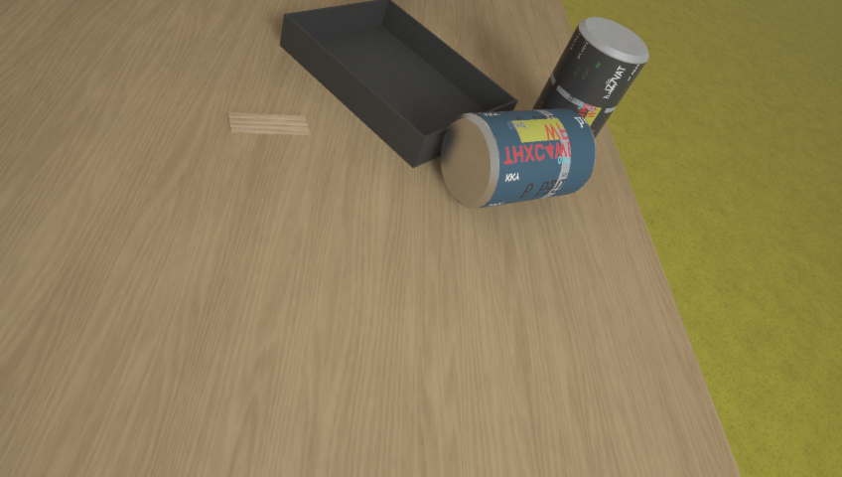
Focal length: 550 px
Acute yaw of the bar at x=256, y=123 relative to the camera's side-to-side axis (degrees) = 18 degrees
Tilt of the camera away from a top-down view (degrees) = 45 degrees
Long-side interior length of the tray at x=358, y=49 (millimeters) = 182 millimeters
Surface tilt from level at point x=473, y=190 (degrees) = 90 degrees
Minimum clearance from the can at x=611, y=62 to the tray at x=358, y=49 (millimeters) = 16 millimeters
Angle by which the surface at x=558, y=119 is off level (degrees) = 1 degree
